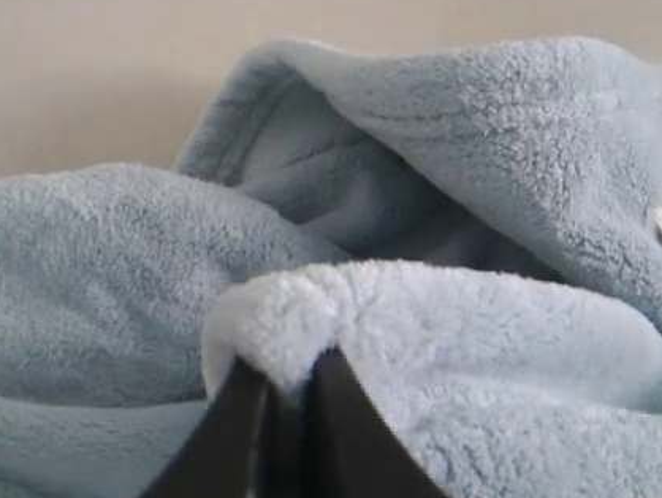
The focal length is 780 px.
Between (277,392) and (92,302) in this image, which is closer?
(277,392)

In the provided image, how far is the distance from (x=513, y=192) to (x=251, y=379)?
13.6 cm

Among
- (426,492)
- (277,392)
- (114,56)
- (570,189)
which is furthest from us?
(114,56)

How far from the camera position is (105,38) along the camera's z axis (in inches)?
12.14

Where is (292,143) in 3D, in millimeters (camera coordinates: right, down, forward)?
(-14, -38, 276)

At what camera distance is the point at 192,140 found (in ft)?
0.94

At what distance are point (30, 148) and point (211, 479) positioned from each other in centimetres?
25.0

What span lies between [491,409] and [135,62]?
21.4 centimetres

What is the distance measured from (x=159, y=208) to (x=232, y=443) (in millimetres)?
175

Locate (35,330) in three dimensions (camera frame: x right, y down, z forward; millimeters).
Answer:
(-96, 26, 253)

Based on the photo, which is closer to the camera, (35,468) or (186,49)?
(35,468)

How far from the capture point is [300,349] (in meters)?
0.11

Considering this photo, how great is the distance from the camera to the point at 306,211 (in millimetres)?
272

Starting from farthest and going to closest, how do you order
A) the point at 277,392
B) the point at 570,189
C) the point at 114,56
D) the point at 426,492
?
the point at 114,56 > the point at 570,189 > the point at 277,392 > the point at 426,492

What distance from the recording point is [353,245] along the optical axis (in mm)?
267

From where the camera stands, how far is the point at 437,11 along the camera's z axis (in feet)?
1.04

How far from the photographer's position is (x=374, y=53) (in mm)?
314

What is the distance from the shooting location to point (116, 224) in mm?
252

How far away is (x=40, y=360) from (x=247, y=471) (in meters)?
0.19

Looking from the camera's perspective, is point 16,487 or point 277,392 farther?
point 16,487

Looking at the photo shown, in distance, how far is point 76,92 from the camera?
0.30m

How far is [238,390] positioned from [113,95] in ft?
0.76

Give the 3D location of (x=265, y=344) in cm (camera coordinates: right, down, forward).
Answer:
(-0.9, 1.3, 10.7)
